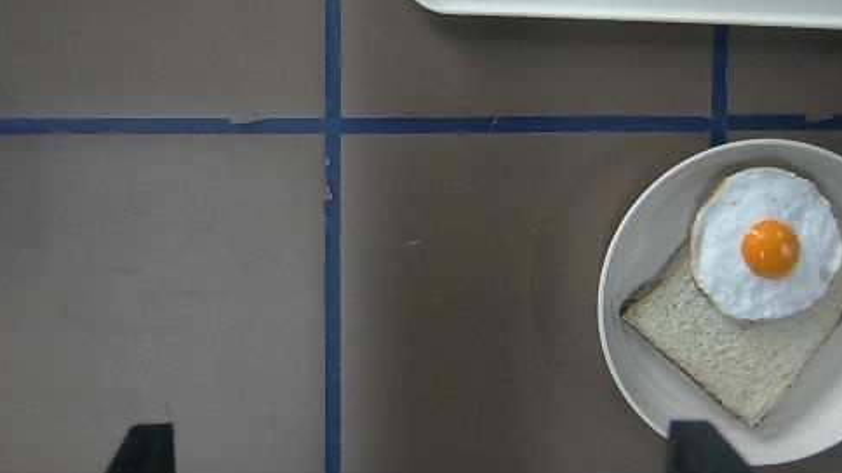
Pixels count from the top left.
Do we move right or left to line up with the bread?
For the bread, it's right.
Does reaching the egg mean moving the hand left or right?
Easy: right.
